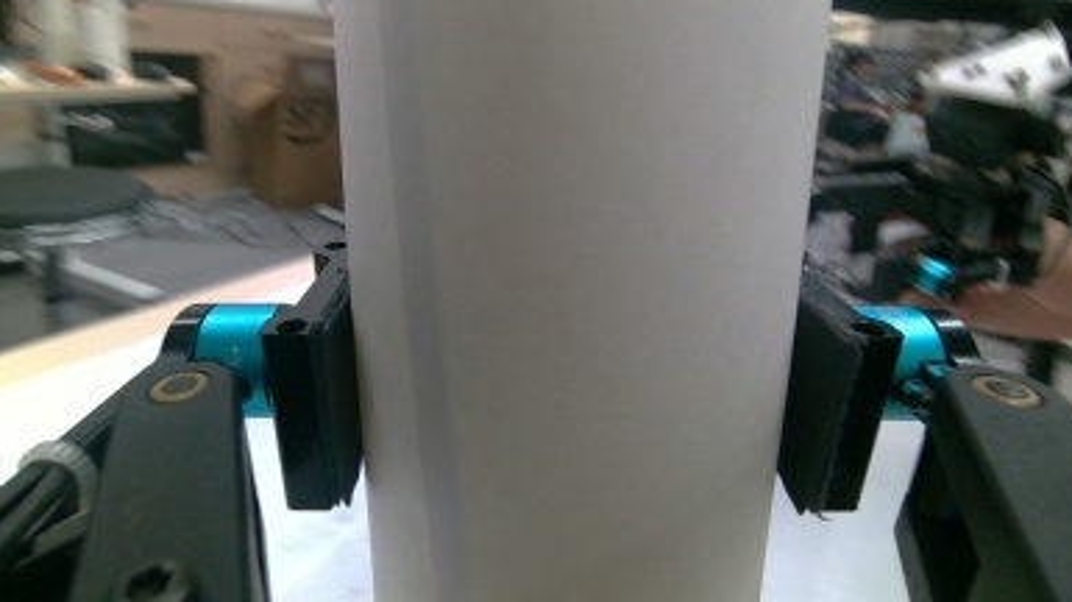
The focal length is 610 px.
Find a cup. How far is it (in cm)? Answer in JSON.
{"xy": [577, 255], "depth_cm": 6.4}
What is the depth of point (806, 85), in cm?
6.8
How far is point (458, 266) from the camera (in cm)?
6.6
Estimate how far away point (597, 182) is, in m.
0.062
